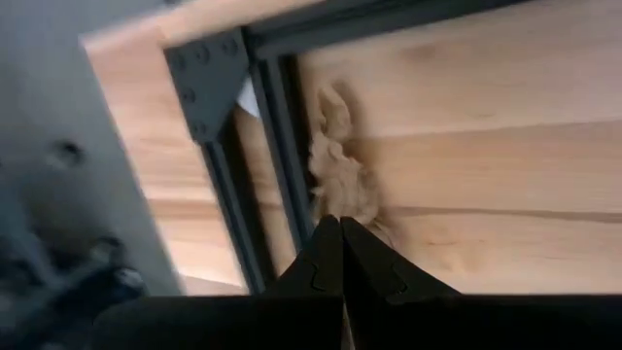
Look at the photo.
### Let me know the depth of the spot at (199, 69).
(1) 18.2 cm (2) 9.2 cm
1

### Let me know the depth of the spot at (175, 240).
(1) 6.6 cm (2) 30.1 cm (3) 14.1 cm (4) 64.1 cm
2

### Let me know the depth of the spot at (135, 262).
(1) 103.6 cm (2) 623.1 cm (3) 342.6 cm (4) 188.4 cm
4

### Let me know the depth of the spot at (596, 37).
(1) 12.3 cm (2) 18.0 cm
1

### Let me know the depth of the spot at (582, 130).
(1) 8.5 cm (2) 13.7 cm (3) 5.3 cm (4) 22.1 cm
2

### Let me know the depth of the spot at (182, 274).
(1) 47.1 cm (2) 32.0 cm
2

